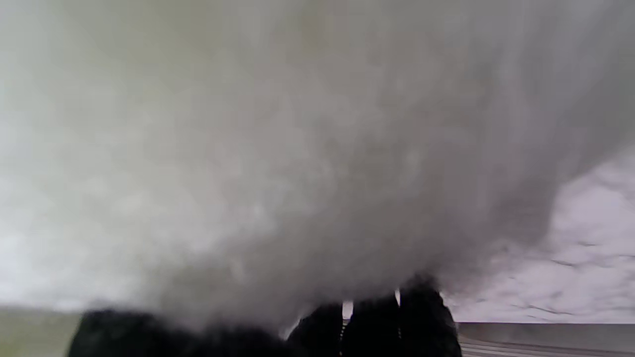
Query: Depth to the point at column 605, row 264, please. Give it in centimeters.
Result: approximately 21.5 centimeters
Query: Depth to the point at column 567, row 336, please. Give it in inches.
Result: approximately 14.4 inches
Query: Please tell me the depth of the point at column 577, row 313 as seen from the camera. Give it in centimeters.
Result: approximately 30.2 centimeters
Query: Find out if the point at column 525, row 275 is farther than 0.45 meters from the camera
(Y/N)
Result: N
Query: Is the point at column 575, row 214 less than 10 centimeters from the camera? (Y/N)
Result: N
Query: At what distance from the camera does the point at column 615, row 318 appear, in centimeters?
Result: approximately 29.7 centimeters
